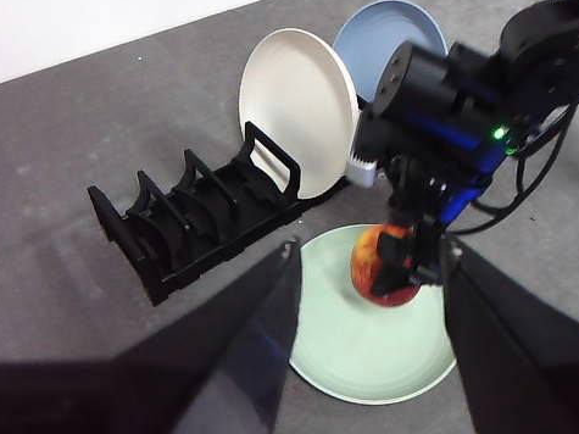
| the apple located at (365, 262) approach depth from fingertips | 33.7 centimetres |
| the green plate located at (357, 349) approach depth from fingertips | 32.4 centimetres |
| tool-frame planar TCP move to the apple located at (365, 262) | left: 0.7 centimetres and down: 21.9 centimetres |
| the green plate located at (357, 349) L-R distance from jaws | left: 1.4 centimetres |
